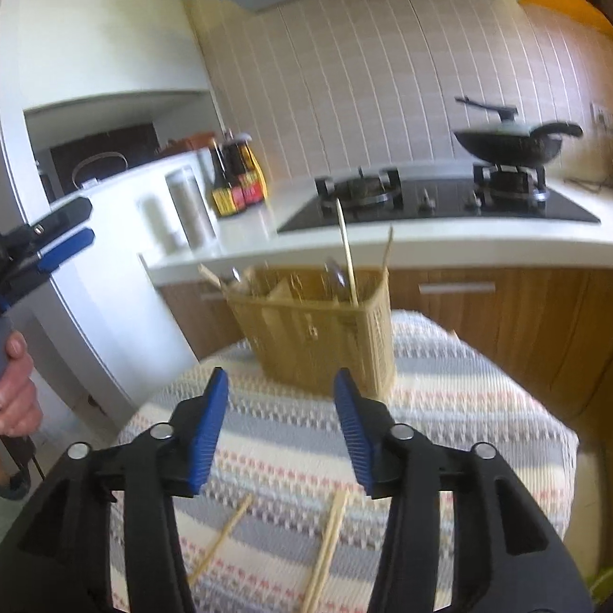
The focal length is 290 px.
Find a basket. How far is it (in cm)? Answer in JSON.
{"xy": [302, 335], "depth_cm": 30.6}
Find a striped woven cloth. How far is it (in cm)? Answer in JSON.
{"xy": [282, 450], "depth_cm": 30.6}
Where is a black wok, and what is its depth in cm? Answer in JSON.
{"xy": [507, 143], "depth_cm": 39.7}
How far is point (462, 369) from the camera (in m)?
0.306
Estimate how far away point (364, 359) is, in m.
0.286
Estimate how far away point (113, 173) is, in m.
0.786
